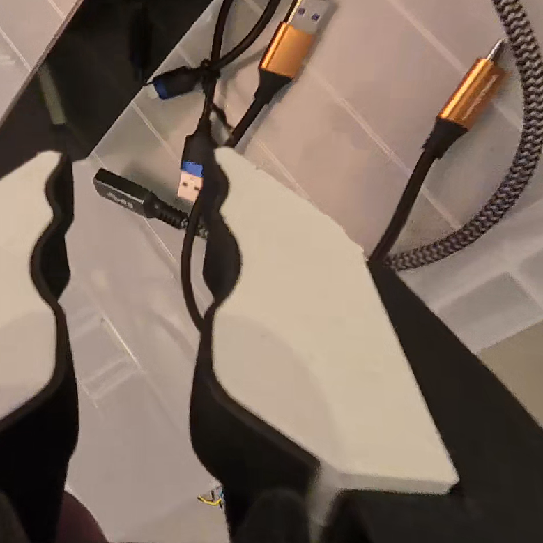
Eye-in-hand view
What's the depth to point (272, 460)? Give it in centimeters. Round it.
I'd estimate 7 cm.

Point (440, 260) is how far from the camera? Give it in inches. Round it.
The camera is 8 in from point (440, 260).

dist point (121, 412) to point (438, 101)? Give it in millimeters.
I get 161 mm.

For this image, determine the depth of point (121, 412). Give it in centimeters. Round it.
Roughly 22 cm.

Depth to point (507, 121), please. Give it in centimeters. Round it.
The camera is 20 cm from point (507, 121).

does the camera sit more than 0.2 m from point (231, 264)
no

